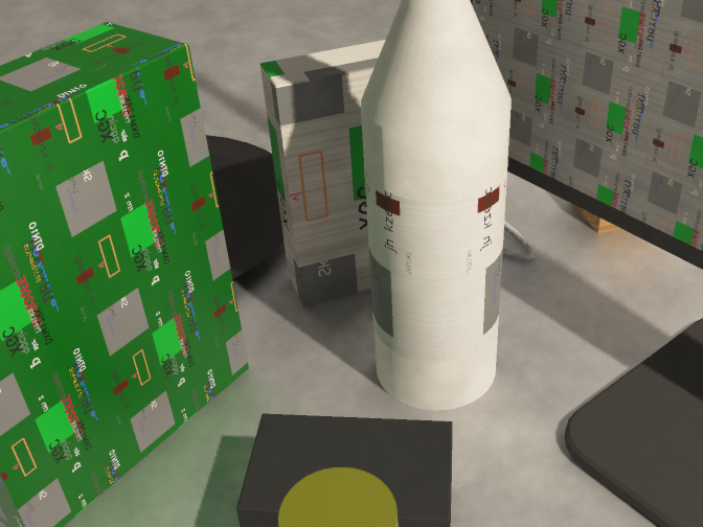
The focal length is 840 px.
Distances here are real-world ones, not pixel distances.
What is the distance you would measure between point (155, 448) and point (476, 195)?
24.0 cm

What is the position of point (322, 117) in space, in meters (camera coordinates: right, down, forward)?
(-0.018, -0.089, 0.510)

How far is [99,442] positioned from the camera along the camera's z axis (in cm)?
45.4

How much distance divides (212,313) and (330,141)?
12.8cm

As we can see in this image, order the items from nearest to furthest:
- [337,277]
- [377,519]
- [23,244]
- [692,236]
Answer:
[377,519] < [23,244] < [692,236] < [337,277]

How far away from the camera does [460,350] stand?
47.7cm

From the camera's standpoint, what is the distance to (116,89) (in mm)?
386

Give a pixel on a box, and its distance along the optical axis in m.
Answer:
(354, 444), 0.421 m

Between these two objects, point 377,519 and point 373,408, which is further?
point 373,408

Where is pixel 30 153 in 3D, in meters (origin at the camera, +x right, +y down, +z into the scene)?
(-0.137, -0.047, 0.361)

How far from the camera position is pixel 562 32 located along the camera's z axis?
449 mm

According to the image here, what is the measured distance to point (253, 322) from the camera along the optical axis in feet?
1.90

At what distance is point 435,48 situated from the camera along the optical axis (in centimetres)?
38.3

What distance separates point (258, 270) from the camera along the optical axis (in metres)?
0.63

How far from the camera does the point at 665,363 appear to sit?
1.671 feet

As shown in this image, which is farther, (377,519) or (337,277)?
(337,277)

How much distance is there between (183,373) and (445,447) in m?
0.17

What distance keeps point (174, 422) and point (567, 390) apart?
9.40 inches
